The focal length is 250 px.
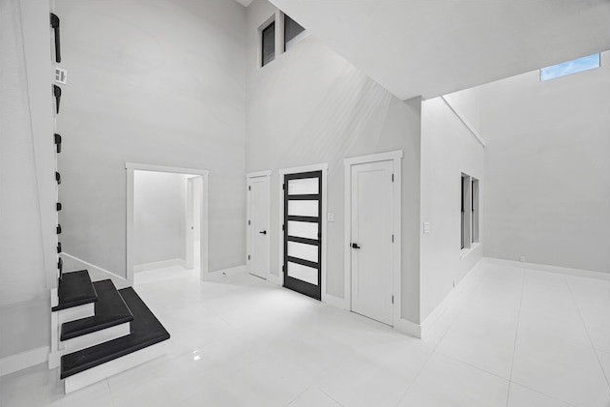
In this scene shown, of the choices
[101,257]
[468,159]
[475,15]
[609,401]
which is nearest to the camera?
[475,15]

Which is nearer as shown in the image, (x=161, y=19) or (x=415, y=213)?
(x=415, y=213)

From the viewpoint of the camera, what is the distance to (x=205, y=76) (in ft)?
15.9

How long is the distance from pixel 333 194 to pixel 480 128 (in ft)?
16.7

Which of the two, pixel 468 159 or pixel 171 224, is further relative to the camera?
pixel 171 224

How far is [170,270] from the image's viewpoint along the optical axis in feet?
18.3

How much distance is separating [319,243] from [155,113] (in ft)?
11.6

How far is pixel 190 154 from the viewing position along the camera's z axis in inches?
183

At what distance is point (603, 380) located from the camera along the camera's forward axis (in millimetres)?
2126

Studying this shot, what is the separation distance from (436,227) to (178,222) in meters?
5.51

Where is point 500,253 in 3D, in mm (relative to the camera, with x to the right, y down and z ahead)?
(4694, 1214, 5993)

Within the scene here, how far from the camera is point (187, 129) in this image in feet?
15.1

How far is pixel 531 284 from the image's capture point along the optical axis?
456 cm

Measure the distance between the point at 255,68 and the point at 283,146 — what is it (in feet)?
6.68

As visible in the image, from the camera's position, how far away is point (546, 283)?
15.1 feet

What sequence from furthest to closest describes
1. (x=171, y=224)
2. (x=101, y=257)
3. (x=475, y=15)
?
1. (x=171, y=224)
2. (x=101, y=257)
3. (x=475, y=15)

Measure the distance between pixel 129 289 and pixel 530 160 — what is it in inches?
324

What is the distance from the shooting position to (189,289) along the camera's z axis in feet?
14.1

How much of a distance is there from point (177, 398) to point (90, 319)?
123cm

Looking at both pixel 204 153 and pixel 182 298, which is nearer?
pixel 182 298

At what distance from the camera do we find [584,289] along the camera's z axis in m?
4.29

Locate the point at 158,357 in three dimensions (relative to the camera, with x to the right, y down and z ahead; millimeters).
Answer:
(-1446, 1512, 2432)

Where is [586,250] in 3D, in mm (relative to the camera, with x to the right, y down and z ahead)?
(5568, 942, 4938)
